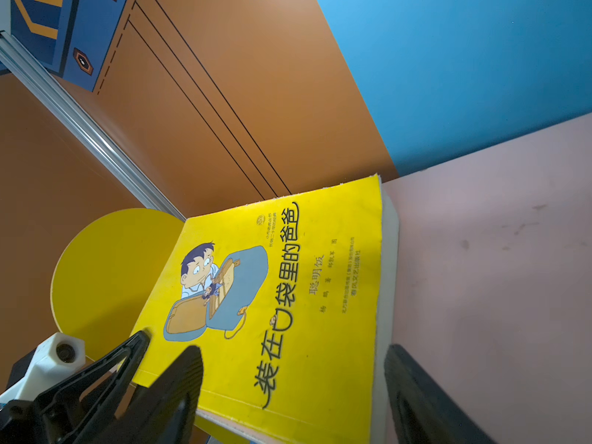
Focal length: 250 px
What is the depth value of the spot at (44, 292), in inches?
20.5 inches.
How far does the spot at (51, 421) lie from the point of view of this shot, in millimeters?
173 millimeters.
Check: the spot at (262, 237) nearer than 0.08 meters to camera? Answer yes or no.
No.
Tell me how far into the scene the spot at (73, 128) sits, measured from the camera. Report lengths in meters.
0.596 meters.
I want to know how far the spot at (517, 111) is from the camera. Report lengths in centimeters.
27.9 centimeters.
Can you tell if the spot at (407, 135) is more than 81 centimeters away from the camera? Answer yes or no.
No.
